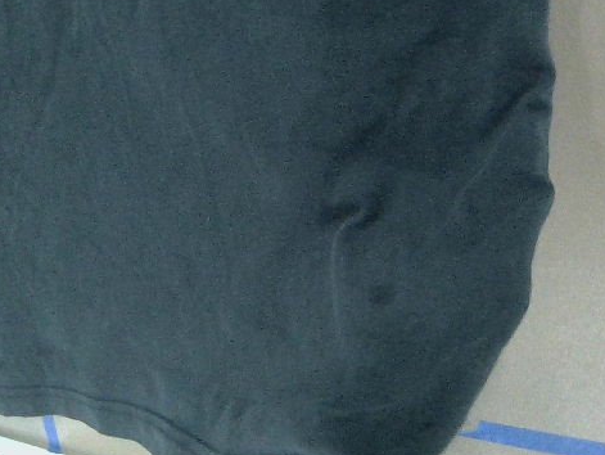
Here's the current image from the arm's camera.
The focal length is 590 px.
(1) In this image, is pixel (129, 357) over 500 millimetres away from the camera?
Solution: no
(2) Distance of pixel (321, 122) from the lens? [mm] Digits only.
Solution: 236
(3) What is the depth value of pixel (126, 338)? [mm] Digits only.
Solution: 312
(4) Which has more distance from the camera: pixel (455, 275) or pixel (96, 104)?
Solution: pixel (96, 104)
